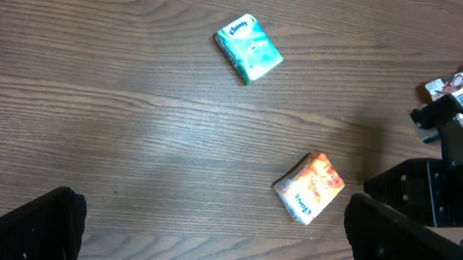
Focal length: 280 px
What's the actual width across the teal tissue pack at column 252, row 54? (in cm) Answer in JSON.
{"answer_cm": 5.5}
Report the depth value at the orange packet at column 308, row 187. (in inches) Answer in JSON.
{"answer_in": 13.0}
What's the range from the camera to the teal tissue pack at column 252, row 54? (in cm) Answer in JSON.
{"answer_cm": 33.7}
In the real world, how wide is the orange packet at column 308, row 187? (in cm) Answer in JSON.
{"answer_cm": 7.4}
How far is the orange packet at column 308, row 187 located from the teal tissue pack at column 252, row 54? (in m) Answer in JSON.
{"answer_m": 0.173}
